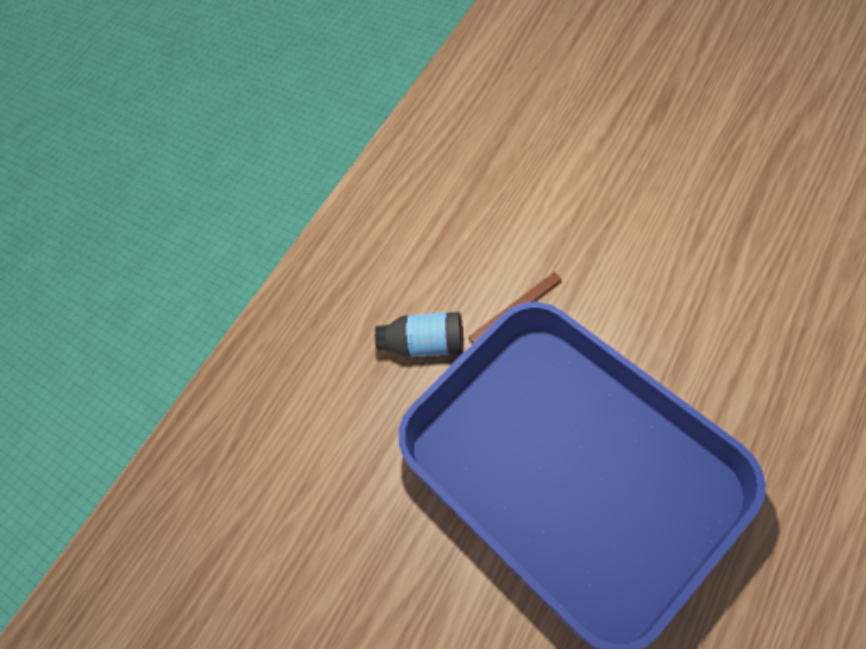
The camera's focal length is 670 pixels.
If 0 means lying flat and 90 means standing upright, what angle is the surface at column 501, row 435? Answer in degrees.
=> 0 deg
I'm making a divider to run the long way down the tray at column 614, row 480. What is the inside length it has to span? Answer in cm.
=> 28.9 cm
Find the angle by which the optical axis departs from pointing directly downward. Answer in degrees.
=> 28 deg
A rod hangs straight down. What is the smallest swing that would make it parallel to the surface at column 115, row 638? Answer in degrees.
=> 90 deg
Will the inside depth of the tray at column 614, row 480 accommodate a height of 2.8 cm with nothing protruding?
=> Yep
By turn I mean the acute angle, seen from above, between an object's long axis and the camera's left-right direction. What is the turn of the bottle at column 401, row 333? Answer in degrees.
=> 0 deg
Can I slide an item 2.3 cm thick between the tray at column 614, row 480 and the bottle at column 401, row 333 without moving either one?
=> Nope
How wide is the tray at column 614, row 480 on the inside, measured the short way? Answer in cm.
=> 21.3 cm
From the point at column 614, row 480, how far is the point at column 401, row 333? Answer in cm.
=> 27.0 cm
